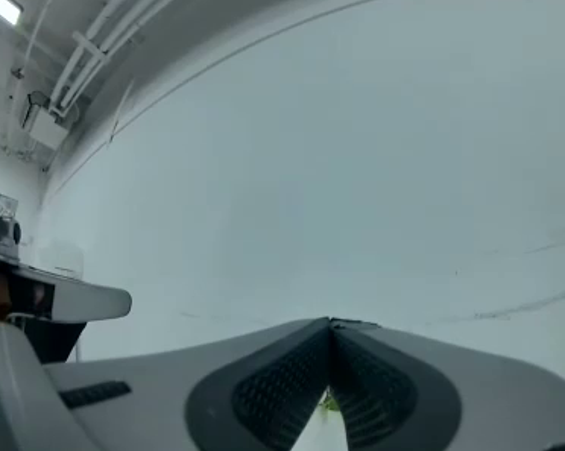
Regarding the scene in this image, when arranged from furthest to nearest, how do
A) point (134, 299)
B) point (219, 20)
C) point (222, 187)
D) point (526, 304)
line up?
point (219, 20)
point (134, 299)
point (222, 187)
point (526, 304)

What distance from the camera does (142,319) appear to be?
804 mm

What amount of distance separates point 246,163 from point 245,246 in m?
0.259

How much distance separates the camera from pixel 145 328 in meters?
0.783

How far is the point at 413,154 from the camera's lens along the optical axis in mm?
440

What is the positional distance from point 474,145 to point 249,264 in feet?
1.995

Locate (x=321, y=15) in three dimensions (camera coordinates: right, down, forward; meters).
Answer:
(0.126, -0.894, 0.748)

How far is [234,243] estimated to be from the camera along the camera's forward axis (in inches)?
25.32

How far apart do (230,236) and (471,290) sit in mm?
595

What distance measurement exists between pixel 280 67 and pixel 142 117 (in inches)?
42.90

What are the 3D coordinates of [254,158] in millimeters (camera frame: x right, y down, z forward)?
(-89, -201, 688)

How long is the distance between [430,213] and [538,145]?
0.997 feet

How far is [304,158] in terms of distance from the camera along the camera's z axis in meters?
0.590

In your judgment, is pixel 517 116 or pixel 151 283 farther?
pixel 151 283

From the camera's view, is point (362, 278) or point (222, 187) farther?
point (222, 187)

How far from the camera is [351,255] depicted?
0.467 meters

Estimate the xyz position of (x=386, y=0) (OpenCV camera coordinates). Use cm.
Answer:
(37.0, -89.0, 59.9)

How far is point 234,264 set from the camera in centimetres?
62.6

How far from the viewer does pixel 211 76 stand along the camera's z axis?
3.316 feet

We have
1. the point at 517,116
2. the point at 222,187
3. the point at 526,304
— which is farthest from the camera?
the point at 222,187

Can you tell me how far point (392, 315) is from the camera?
39.5 cm

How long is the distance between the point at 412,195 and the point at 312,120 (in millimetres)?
358

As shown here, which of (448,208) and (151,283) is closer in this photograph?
(448,208)
